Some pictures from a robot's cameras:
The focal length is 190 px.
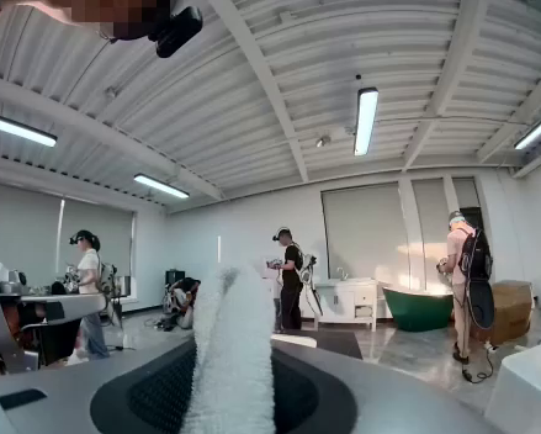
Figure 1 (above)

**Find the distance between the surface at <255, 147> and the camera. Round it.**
approx. 9 feet

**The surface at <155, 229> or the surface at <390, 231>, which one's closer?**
the surface at <390, 231>

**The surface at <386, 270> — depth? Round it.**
approx. 11 feet

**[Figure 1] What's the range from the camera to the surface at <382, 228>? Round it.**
approx. 11 feet

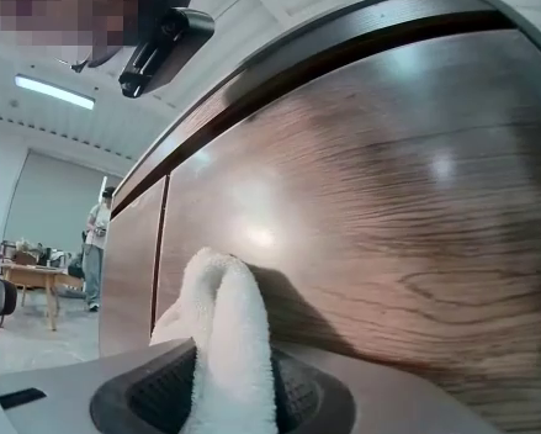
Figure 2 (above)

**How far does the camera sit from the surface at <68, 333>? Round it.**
approx. 2 feet

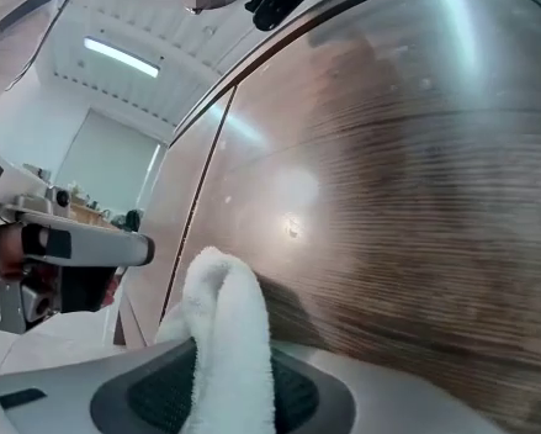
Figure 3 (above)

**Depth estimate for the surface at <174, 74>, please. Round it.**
approx. 8 feet

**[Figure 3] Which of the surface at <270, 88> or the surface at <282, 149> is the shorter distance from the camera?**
the surface at <282, 149>

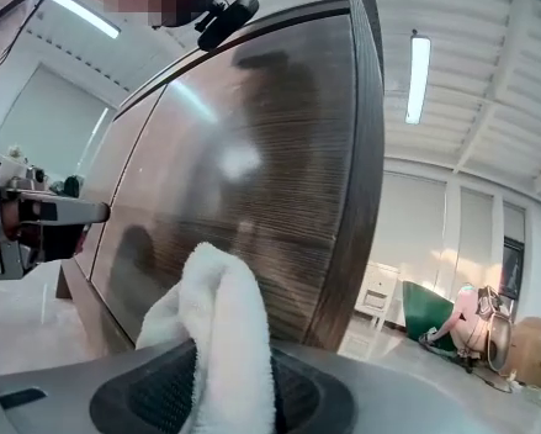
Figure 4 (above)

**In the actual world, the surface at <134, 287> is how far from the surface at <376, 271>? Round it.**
approx. 9 feet

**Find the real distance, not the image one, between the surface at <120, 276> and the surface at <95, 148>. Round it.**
approx. 15 feet

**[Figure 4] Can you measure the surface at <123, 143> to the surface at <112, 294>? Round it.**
approx. 1 foot

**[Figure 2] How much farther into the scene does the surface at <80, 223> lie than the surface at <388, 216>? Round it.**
approx. 8 feet

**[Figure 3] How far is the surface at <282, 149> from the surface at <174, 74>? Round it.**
approx. 12 feet

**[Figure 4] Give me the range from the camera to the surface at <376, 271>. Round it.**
approx. 8 feet

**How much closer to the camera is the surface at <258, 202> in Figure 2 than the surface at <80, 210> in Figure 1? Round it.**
8 feet

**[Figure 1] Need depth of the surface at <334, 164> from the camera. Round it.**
approx. 12 feet

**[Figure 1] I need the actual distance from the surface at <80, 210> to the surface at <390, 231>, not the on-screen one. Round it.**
approx. 21 feet

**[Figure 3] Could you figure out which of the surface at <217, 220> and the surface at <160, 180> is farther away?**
the surface at <160, 180>

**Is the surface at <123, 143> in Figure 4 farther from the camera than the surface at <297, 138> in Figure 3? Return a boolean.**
true

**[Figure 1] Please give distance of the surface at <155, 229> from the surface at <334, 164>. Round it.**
approx. 15 feet

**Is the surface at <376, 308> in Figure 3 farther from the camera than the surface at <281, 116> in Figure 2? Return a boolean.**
false

